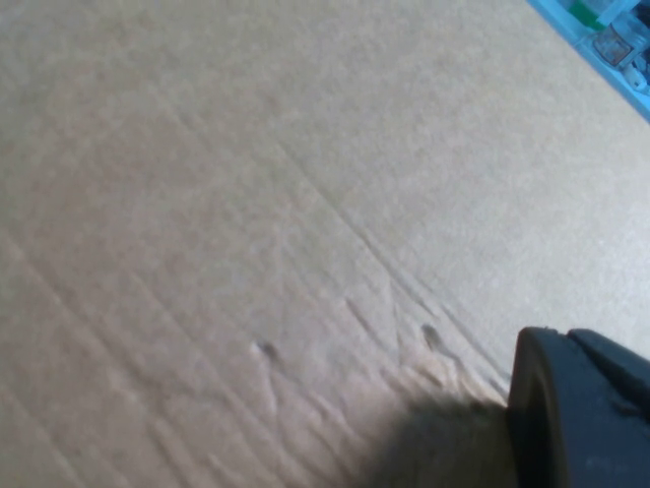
the spot at pixel (x=472, y=315) observed depth (millimetres) ... 230
the spot at pixel (x=65, y=332) depth (from camera) (millimetres) ... 156
the spot at pixel (x=285, y=24) z distance from camera (millimetres) ... 258
